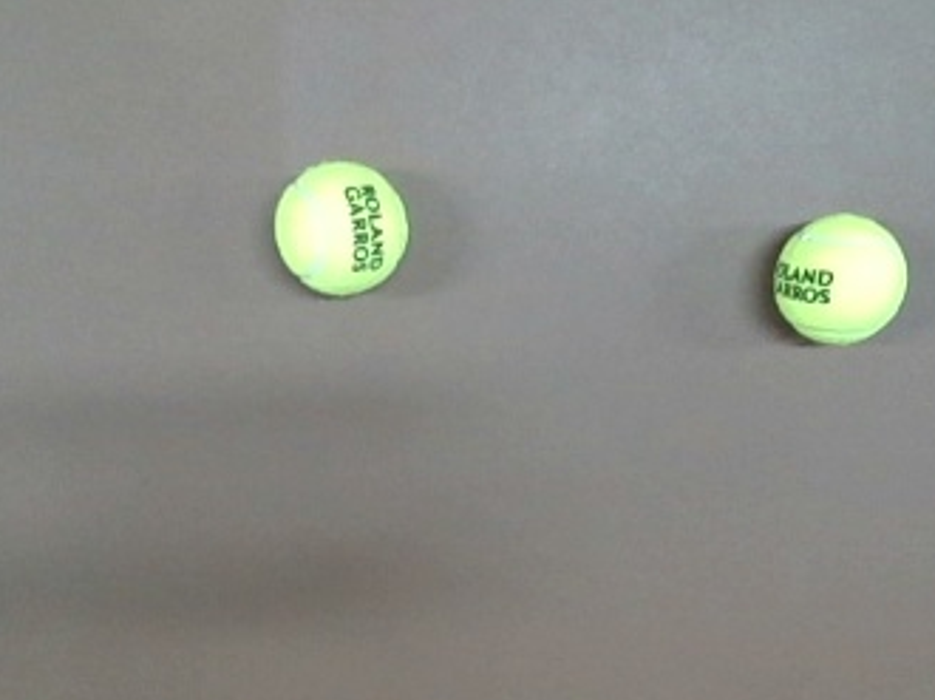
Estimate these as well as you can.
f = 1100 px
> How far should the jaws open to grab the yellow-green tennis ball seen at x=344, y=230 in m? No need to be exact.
0.07 m.
